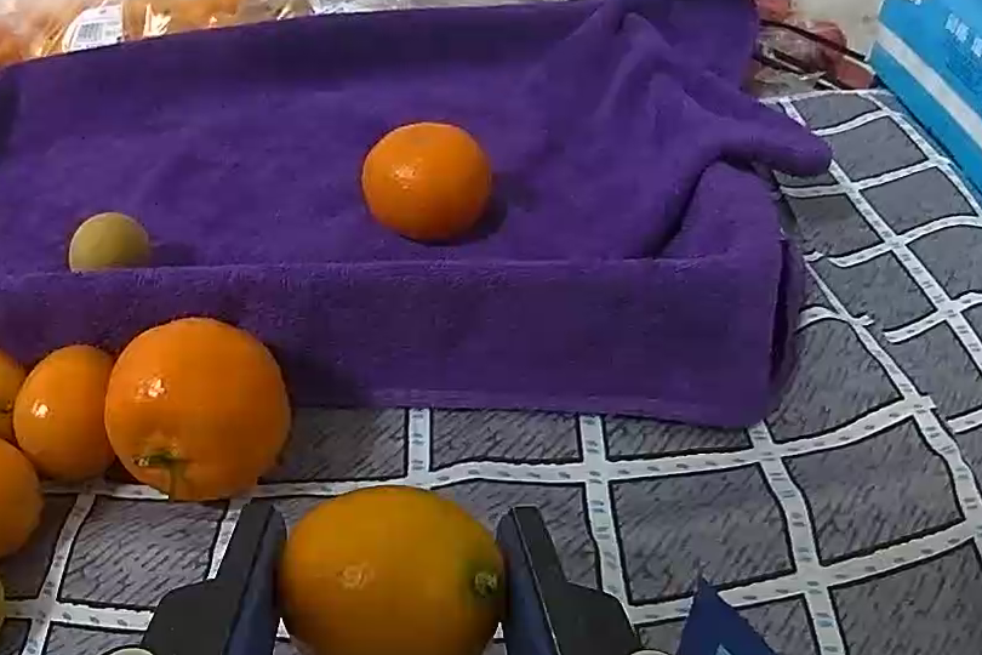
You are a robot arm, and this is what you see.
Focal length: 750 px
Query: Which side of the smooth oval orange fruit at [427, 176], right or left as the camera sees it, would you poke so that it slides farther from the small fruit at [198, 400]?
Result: left
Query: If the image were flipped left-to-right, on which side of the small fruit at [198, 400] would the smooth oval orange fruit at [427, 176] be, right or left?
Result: left
